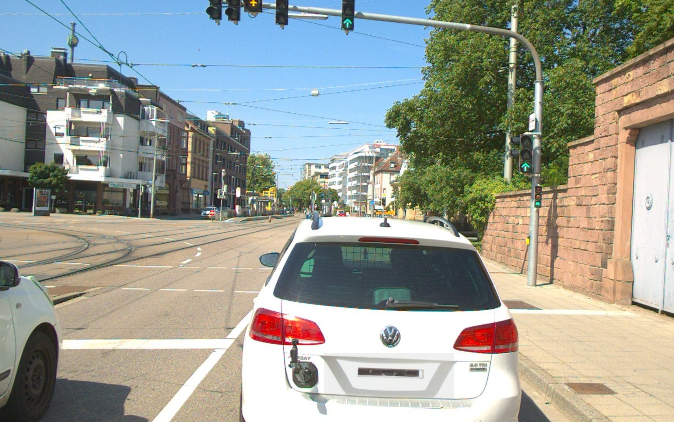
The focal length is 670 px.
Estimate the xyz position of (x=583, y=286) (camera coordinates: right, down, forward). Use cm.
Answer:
(485, 143, 1309)

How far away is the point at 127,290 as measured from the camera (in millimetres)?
12133

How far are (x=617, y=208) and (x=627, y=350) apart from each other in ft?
16.9

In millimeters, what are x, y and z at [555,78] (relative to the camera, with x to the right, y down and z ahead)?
(6468, -3735, 19643)

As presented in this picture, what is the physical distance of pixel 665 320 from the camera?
945 centimetres

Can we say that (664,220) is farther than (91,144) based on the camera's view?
No

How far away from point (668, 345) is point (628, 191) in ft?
15.0

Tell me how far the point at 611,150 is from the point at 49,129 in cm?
6883

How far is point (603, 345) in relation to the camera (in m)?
7.37

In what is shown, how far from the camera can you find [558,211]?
49.0ft

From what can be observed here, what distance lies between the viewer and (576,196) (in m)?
13.7

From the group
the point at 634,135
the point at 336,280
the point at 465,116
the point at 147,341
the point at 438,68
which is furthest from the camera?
the point at 465,116

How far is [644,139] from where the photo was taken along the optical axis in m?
11.2

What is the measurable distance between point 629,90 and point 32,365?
32.7 feet

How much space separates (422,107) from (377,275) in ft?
74.6

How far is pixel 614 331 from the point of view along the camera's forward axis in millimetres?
8326

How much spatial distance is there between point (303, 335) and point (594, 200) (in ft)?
33.3

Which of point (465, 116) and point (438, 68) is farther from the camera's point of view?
point (465, 116)

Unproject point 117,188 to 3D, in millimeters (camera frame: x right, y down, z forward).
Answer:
(-23417, -2291, 72779)

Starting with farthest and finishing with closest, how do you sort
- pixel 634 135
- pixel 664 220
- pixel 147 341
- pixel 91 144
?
pixel 91 144 → pixel 634 135 → pixel 664 220 → pixel 147 341

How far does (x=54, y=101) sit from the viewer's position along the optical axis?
2791 inches

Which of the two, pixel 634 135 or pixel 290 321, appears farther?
pixel 634 135

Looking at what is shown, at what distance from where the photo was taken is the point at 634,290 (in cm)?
1121
